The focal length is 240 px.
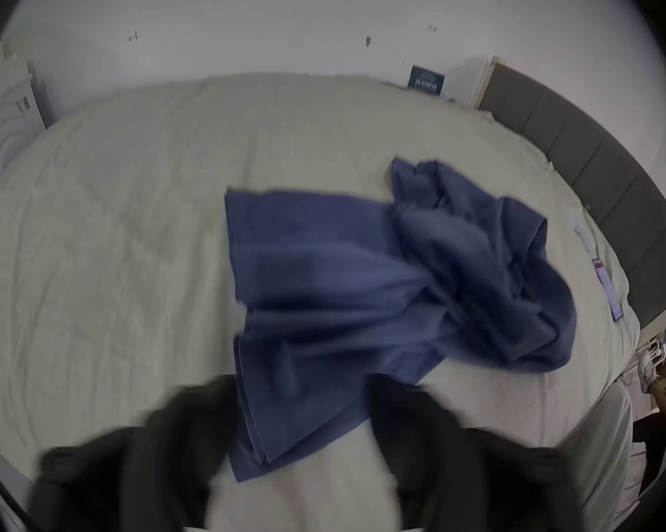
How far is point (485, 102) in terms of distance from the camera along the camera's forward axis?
79.8 cm

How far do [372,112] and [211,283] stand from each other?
49.4 cm

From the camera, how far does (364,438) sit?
0.138m

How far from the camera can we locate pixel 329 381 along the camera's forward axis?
0.148m

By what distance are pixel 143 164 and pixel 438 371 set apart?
1.428ft

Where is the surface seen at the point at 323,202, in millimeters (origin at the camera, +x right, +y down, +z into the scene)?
(-9, -66, 241)

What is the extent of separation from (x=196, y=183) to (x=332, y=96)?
0.441m

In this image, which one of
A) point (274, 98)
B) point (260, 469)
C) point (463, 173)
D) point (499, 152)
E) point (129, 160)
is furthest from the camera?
point (499, 152)

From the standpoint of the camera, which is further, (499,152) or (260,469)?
(499,152)

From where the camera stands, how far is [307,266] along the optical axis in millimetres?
182

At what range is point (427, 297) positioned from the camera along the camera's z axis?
0.659 feet

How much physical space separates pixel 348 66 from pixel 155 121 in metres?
0.822

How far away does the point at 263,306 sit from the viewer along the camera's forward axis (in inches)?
6.64

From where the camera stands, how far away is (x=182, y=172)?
24.9cm

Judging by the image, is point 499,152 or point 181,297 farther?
point 499,152

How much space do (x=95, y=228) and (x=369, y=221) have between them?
31.5 centimetres

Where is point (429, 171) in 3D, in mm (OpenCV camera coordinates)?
(136, -129, 299)

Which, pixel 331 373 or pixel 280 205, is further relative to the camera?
pixel 280 205

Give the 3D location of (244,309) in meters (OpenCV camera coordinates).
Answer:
(-0.067, 0.033, 0.173)

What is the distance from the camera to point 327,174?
0.288 meters

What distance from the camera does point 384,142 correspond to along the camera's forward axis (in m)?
0.371

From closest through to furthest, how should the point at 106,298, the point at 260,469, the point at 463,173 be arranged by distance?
the point at 260,469, the point at 106,298, the point at 463,173

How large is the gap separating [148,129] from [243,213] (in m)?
0.348
